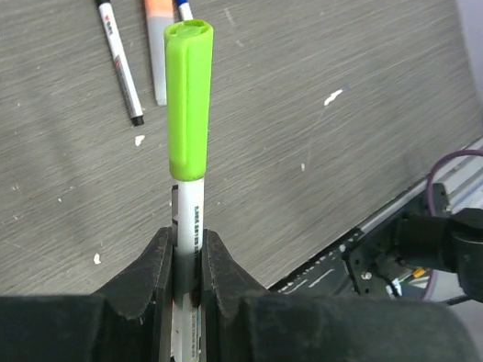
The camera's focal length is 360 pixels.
What's the camera's distance to the black-ended pen near (132, 101), in inches? 11.7in
Find the distance between the green cap near (187, 38) and the camera. Use inches. 3.2in
Let's figure out how wide the green cap near (187, 38) is. Use inches. 0.4in
Can you estimate how long the green cap near (187, 38) is, in inches? 1.6in
Checking: how far is the green cap near (187, 38) from the black-ended pen near (132, 101), in inches? 8.8in
